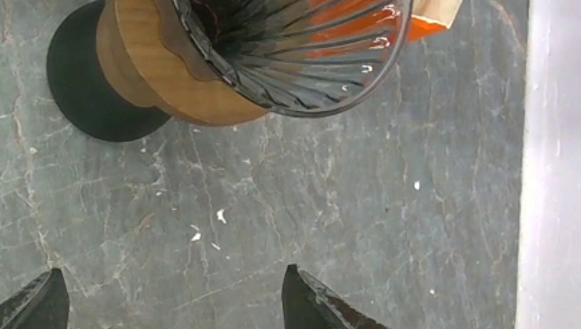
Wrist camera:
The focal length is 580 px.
The camera sees the spot at (284,190) at a depth of eighteen inches.
The camera is separated from the spot at (308,220) by eighteen inches.
The spot at (238,253) appears at a camera distance of seventeen inches.
Measured from the camera, the spot at (90,123) is fourteen inches away.
The range from the camera to the spot at (237,113) is ten inches.
